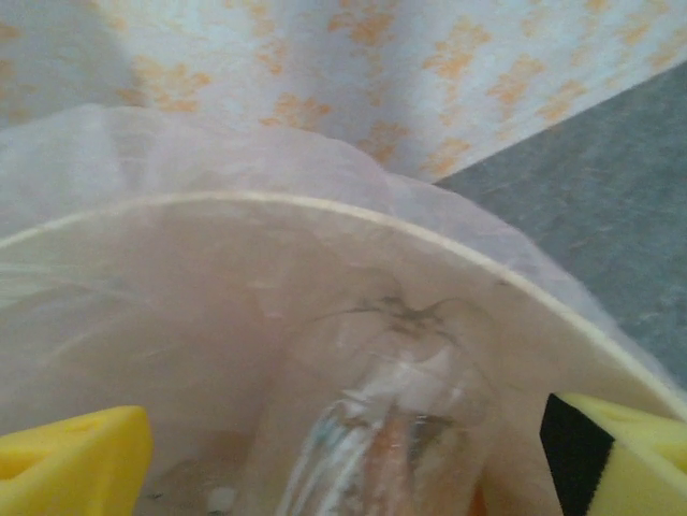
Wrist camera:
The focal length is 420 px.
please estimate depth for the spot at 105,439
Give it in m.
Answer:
Roughly 0.079 m
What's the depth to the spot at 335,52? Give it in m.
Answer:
Roughly 0.281 m
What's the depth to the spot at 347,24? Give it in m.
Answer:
Roughly 0.269 m
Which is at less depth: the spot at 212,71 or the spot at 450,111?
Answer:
The spot at 212,71
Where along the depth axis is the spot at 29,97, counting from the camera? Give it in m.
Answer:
Roughly 0.221 m
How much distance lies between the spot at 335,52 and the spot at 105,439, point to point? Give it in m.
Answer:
Roughly 0.269 m
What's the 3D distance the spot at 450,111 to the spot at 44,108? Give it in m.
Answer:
Roughly 0.309 m
